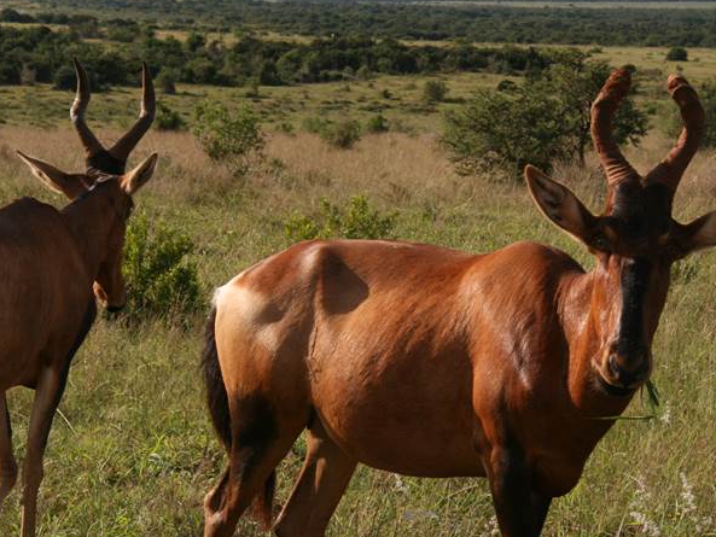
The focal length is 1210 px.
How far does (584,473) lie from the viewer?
680 cm

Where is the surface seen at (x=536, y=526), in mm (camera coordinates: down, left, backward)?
(926, -640, -4326)

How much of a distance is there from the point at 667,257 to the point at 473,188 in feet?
48.6

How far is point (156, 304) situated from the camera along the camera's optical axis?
9.98 meters

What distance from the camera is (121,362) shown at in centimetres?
877

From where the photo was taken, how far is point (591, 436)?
4.27 meters

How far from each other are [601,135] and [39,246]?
9.51ft

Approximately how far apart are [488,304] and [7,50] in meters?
51.3

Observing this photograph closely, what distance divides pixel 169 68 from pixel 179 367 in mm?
47013

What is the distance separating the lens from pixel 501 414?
4.27 meters

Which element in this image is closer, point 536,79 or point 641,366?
point 641,366

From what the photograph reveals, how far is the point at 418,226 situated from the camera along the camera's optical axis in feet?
48.9

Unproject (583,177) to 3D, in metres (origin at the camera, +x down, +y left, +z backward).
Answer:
(-1.38, -3.46, -18.72)

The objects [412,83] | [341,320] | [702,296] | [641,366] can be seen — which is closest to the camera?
[641,366]

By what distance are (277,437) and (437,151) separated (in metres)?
21.4

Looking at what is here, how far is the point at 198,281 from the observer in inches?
418

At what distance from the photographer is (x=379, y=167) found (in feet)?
69.6

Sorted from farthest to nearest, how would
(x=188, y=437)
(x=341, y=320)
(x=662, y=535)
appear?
(x=188, y=437), (x=662, y=535), (x=341, y=320)

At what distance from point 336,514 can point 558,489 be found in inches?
74.7

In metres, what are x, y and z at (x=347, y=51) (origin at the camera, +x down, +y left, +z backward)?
(-11.34, 0.58, -63.69)

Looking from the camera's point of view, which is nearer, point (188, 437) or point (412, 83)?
point (188, 437)

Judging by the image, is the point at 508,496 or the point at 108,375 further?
the point at 108,375

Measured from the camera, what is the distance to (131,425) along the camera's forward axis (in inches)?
295
